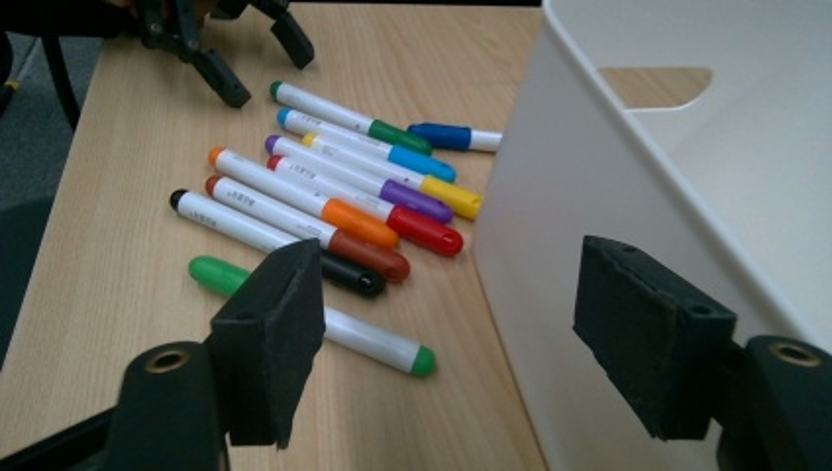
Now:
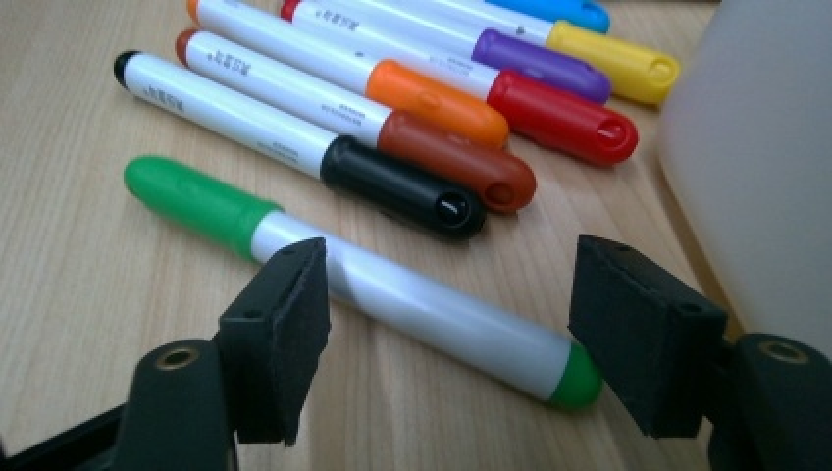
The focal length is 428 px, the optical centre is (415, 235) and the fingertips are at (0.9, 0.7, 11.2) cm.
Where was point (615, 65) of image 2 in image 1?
[456, 201]
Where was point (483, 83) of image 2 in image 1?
[385, 212]
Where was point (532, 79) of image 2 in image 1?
[411, 209]
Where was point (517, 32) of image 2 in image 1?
[404, 180]
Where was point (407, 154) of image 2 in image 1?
[344, 253]
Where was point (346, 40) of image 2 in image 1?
[309, 184]
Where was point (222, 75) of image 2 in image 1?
[238, 205]
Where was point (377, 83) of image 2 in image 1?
[327, 212]
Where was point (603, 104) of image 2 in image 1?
[446, 224]
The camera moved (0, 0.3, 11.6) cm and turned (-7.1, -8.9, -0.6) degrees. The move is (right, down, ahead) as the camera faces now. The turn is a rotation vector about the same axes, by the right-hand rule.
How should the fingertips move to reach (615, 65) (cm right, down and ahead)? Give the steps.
Match in image 1: (456, 201)
Lens distortion: small
With the camera's turn undone = (456, 201) rotated by (7.1, 8.9, 0.6) degrees = (527, 146)
Parallax in x = 527 − 615 = -88 px
Pixels from centre = 527 − 415 = 112 px
Depth = (focal length × move right − pixels from centre × move ahead) ÷ parallax = (428 × 0 − 112 × 11.6) ÷ (-88) = (0 − 1299.2) ÷ (-88) = -1299.2 ÷ (-88) = 14.8 cm
Right of the camera = (x − centre x) × depth ÷ focal length = (615 − 415) × 14.8 ÷ 428 = 6.9 cm
Down from the camera = (y − centre y) × depth ÷ focal length = (65 − 235) × 14.8 ÷ 428 = -5.9 cm
From the fingertips = (right, down, depth) − fingertips = (6.9, -5.9, 14.8) − (0.9, 0.7, 11.2) = (6.0, -6.6, 3.6) cm
Between the fingers? no
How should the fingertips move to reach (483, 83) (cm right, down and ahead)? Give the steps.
Match in image 1: (385, 212)
Lens distortion: small
With the camera's turn undone = (385, 212) rotated by (7.1, 8.9, 0.6) degrees = (452, 158)
Parallax in y = 158 − 83 = 75 px
Pixels from centre = 158 − 235 = -77 px
Depth = (focal length × move down − pixels from centre × move ahead) ÷ parallax = (428 × 0.3 − (-77) × 11.6) ÷ 75 = (128.4 − (-893.2)) ÷ 75 = 1021.6 ÷ 75 = 13.6 cm
Right of the camera = (x − centre x) × depth ÷ focal length = (483 − 415) × 13.6 ÷ 428 = 2.2 cm
Down from the camera = (y − centre y) × depth ÷ focal length = (83 − 235) × 13.6 ÷ 428 = -4.8 cm
From the fingertips = (right, down, depth) − fingertips = (2.2, -4.8, 13.6) − (0.9, 0.7, 11.2) = (1.3, -5.5, 2.4) cm
Between the fingers? no
